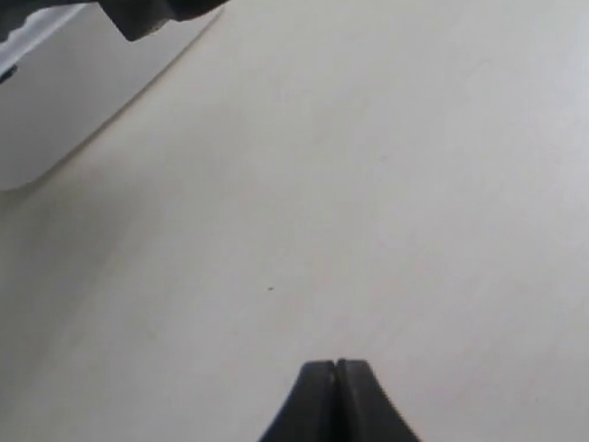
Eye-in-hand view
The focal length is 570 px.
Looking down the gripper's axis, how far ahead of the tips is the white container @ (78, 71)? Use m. about 0.167 meters
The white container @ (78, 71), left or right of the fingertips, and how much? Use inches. left 4.4 inches
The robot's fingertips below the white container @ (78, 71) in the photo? yes
